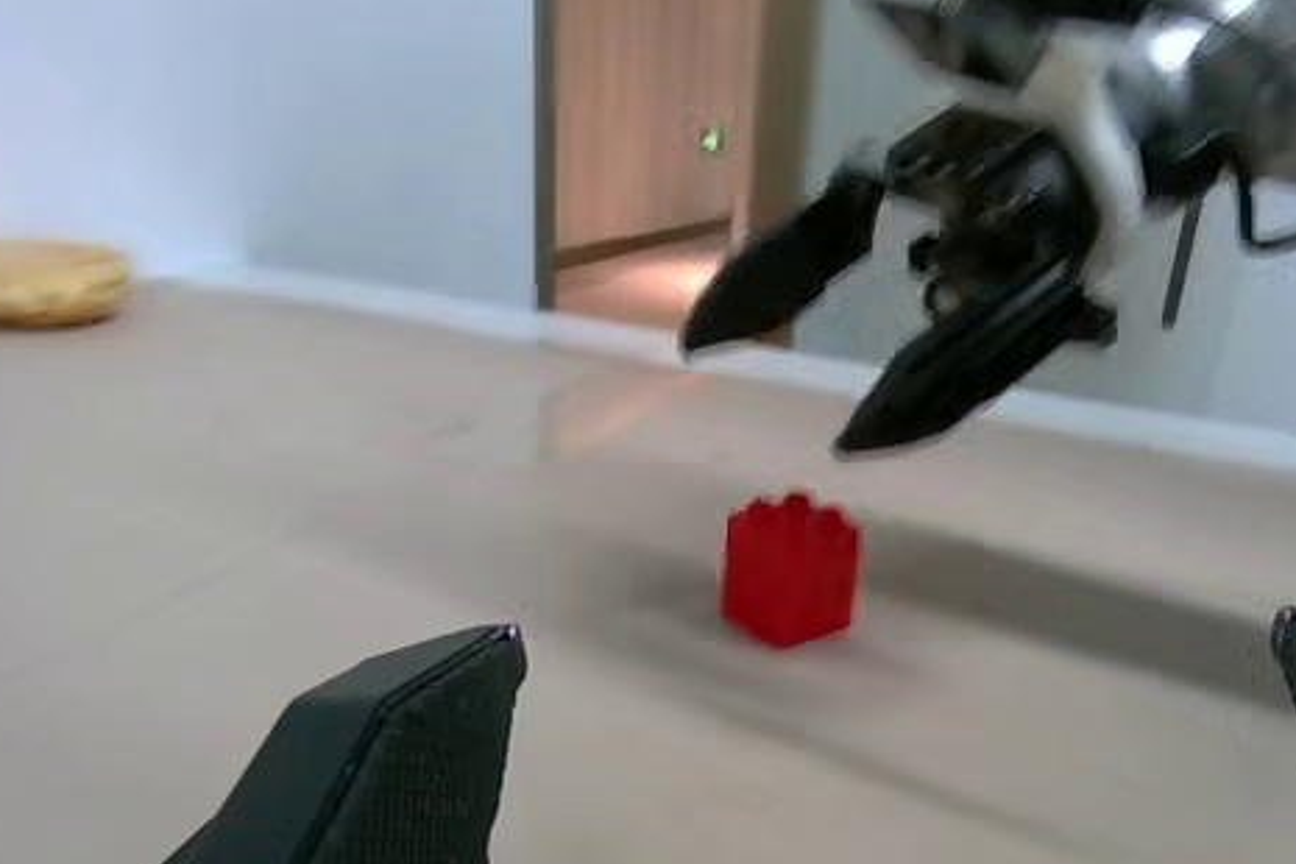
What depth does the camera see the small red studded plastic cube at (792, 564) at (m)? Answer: Looks like 0.327 m.
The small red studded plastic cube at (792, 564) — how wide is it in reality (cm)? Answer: It's about 4.2 cm across.
